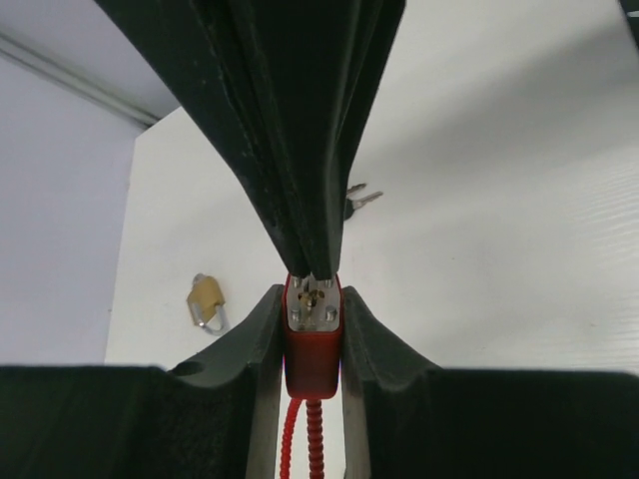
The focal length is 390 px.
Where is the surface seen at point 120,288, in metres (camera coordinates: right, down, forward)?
(-0.326, 0.072, 0.626)

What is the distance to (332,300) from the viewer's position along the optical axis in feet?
0.388

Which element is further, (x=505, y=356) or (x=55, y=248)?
(x=55, y=248)

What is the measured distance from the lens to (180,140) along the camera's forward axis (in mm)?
629

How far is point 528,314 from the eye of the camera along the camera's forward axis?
26.2 centimetres

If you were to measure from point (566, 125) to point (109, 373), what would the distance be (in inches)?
12.90

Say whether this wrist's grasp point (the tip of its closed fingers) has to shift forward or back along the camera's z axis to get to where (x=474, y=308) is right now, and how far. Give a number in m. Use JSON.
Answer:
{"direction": "forward", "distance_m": 0.136}

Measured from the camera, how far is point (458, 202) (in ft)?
1.028

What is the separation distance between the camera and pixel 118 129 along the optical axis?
2.345ft

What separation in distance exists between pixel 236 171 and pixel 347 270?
29.1cm

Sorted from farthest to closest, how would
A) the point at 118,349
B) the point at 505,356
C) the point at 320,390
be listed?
the point at 118,349, the point at 505,356, the point at 320,390

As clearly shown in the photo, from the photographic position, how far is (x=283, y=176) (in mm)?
77

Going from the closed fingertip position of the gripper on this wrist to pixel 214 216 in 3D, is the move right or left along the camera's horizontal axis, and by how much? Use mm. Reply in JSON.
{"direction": "left", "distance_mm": 139}

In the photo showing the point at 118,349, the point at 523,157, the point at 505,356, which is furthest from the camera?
the point at 118,349

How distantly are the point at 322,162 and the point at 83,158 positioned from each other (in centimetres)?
71.6

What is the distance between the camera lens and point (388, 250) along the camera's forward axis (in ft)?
1.120

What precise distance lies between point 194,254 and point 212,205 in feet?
0.235

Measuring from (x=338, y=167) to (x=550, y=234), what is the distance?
236 mm

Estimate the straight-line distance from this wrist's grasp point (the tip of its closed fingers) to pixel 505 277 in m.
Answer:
0.187

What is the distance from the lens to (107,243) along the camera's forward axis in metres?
0.649

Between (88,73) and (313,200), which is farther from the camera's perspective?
(88,73)

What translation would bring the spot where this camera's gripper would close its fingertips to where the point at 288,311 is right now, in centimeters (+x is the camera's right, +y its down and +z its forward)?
(-0.6, 0.2, -3.3)

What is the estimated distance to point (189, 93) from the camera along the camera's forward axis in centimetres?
6.4

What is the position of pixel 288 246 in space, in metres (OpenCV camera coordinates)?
(-0.008, 0.001, 0.095)

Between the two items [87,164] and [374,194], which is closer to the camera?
[374,194]

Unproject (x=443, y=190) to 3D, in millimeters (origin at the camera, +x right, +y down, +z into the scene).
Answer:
(102, -45, 324)

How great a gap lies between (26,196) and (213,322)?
14.41 inches
